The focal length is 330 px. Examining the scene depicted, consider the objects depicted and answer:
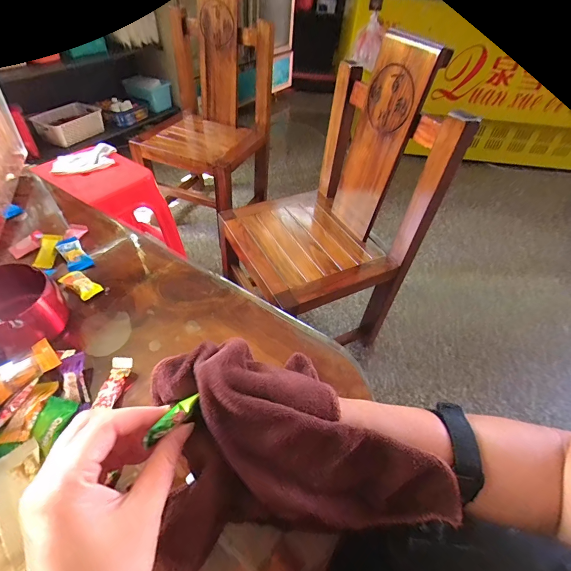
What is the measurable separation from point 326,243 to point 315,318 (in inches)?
17.02

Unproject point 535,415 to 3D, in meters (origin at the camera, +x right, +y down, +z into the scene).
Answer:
(0.844, 0.440, 1.121)

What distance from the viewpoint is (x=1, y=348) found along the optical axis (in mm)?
305

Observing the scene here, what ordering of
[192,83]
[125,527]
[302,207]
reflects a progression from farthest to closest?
[192,83] > [302,207] > [125,527]

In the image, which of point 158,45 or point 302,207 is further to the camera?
point 158,45

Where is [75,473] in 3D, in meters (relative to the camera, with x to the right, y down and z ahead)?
(-0.104, 0.093, 0.165)

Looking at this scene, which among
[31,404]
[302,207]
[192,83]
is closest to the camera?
[31,404]

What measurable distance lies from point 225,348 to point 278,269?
663mm

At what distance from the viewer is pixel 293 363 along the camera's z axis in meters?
0.328

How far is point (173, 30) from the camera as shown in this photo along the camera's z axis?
4.770 feet

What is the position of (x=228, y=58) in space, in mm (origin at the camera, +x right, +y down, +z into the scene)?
(-241, -959, 1401)

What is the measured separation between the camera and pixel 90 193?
1004 mm

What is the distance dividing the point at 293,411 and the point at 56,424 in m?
0.202

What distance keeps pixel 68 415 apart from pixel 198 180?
193.2 cm

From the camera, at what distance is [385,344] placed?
130.2cm

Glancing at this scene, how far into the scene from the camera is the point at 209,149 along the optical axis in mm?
1701

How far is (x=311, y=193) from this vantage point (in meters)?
1.254

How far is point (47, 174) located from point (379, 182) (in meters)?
0.976

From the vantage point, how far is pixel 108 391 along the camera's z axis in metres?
0.292

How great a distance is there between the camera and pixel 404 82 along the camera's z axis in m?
0.782

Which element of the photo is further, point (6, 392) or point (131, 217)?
point (131, 217)

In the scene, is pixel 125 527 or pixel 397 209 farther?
pixel 397 209

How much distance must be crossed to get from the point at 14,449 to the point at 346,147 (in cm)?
104.0
